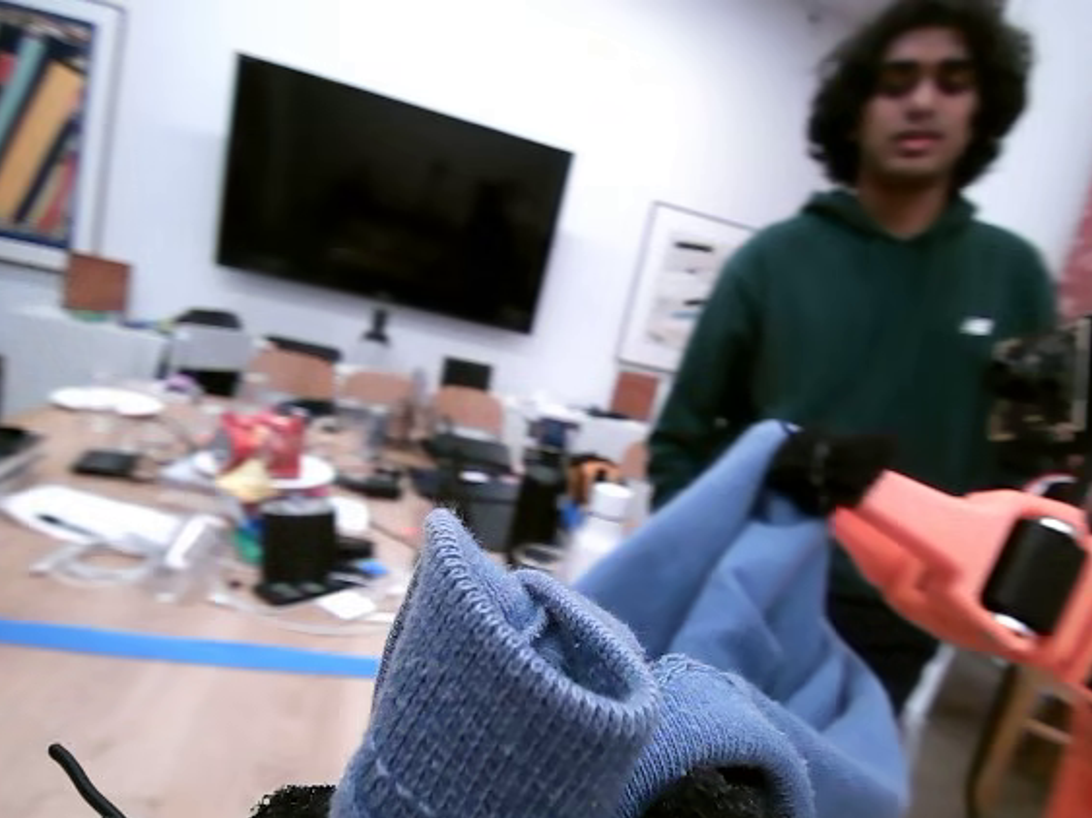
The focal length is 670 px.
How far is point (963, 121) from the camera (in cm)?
89.4
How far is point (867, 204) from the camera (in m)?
0.98
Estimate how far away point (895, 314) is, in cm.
95.9
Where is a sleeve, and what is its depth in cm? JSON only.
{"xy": [710, 408], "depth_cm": 110.2}
